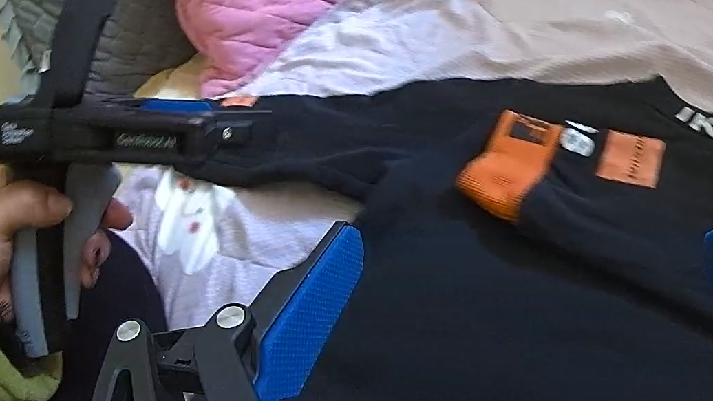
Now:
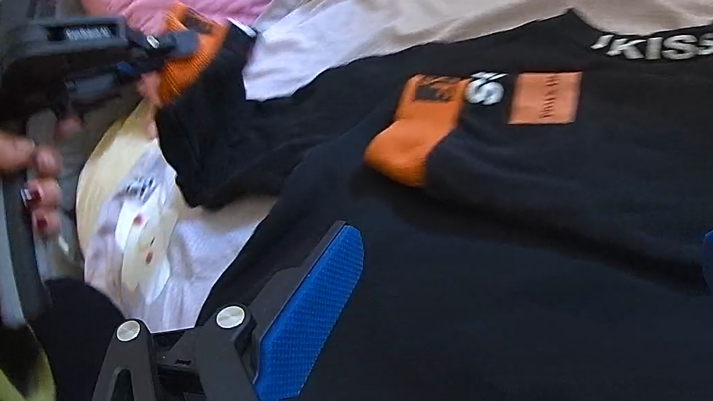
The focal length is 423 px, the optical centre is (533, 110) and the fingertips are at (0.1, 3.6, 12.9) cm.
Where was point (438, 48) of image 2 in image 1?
[528, 85]
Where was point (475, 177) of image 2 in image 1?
[563, 222]
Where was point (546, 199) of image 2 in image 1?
[628, 255]
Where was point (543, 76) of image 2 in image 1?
[631, 137]
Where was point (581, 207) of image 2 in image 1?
[657, 266]
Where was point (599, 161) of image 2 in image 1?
[673, 227]
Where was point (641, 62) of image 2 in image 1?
out of view
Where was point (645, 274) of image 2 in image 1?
[698, 329]
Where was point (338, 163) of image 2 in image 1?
[426, 182]
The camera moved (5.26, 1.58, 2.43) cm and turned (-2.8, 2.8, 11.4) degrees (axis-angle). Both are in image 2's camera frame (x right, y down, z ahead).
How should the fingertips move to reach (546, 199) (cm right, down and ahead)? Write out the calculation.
Same point in image 1: (628, 255)
Lens distortion: too large to triangulate
Estimated depth ≈ 21.6 cm
Right of the camera = (x - centre x) · depth / focal length = (546 - 533) · 21.6 / 423 = 0.7 cm
Down from the camera = (y - centre y) · depth / focal length = (199 - 110) · 21.6 / 423 = 4.5 cm
Offset = (right, down, depth) - fingertips = (0.7, 4.5, 21.6) - (0.1, 3.6, 12.9) = (0.6, 0.9, 8.7) cm
Would closing now pinch that exact spot? no
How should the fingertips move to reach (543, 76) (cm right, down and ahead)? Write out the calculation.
Same point in image 1: (631, 137)
Lens distortion: small
Without the rotation = (631, 137) rotated by (2.8, -2.8, -11.4) degrees = (611, 99)
Parallax in x = 611 - 543 = 68 px
Pixels from centre = 611 - 533 = 78 px
Depth = (focal length · move right - pixels from centre · move ahead) / parallax = (423 · 5.26 - 78 · 2.43) / 68 = (2224.98 - 189.54) / 68 = 2035.44 / 68 = 29.9 cm
Right of the camera = (x - centre x) · depth / focal length = (543 - 533) · 29.9 / 423 = 0.7 cm
Down from the camera = (y - centre y) · depth / focal length = (76 - 110) · 29.9 / 423 = -2.4 cm
Offset = (right, down, depth) - fingertips = (0.7, -2.4, 29.9) - (0.1, 3.6, 12.9) = (0.6, -6.0, 17.0) cm
Would closing now pinch that exact spot? no
